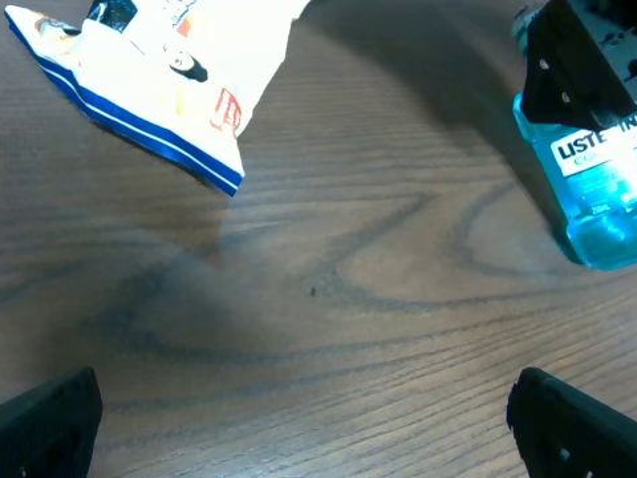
If I'm looking through this camera, how far away is the spot at (596, 59)? Tell me briefly.
The spot at (596, 59) lies at roughly 0.195 m from the camera.
Please determine how far apart the spot at (77, 328) and the spot at (483, 327) are. Tell me briefly.
distance from the spot at (77, 328) to the spot at (483, 327) is roughly 0.224 m
How far is the spot at (77, 328) from me, looking through this camera? Tell me briefly.
The spot at (77, 328) lies at roughly 0.193 m from the camera.
The spot at (461, 221) closer than 0.1 m to the lens? (yes/no)
no
